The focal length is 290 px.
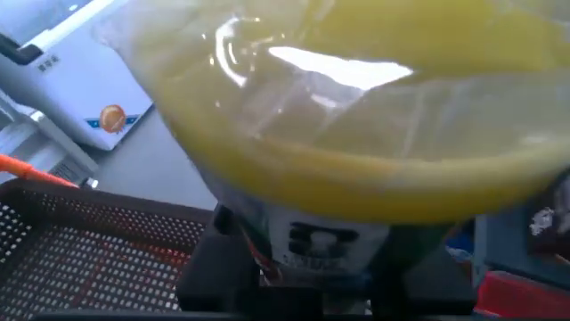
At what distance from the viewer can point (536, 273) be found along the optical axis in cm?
22.9

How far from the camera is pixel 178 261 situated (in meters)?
0.412

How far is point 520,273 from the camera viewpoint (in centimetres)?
23.3

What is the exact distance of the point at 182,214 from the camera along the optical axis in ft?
1.232
